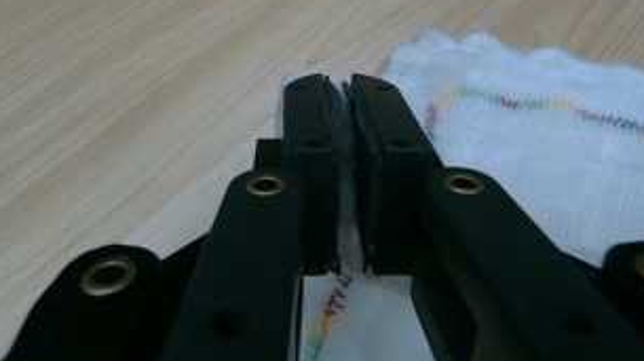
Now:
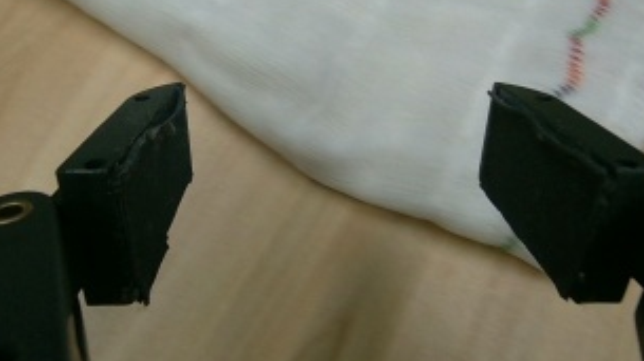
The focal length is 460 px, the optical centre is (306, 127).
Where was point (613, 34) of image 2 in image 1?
out of view
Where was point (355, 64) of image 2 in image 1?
out of view
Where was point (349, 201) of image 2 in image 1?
out of view
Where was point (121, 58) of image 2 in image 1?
out of view
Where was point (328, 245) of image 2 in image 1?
out of view
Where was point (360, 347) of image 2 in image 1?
out of view
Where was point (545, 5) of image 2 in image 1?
out of view
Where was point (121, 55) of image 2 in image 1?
out of view
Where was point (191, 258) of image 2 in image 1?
out of view
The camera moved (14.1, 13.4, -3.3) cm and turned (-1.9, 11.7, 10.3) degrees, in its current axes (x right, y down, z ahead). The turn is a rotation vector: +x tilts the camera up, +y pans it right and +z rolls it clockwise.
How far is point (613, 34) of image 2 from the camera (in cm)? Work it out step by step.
Match in image 1: out of view, so can't triangulate
Depth ≈ 17.1 cm
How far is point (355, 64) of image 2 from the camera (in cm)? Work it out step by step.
Match in image 1: out of view, so can't triangulate
Depth ≈ 15.6 cm
